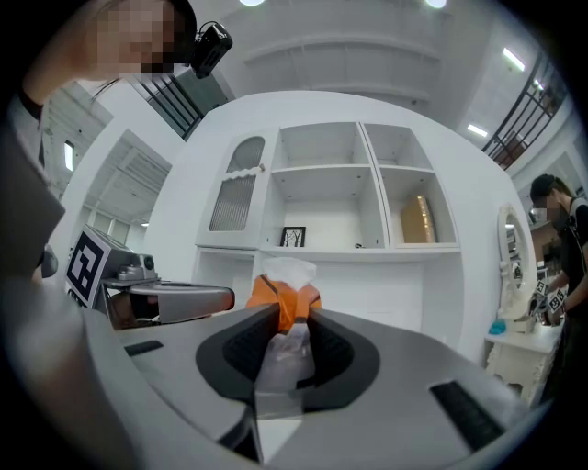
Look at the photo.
Prompt: How far back from the lens is the point at (289,123)? No need to be exact.
Response: around 981 mm

Prompt: how about the pack at (285,296), is it farther than 80 mm from the camera
Response: yes

Prompt: Ranking the point at (341,155) and the point at (228,141) by distance from the camera, which comes out farther?
Response: the point at (228,141)

Prompt: camera to the point at (399,324) distance pls
No need to be exact.
Response: around 442 mm

Prompt: How distant is the point at (353,135) from the pack at (285,296)? No need to be exact.
Response: around 793 mm

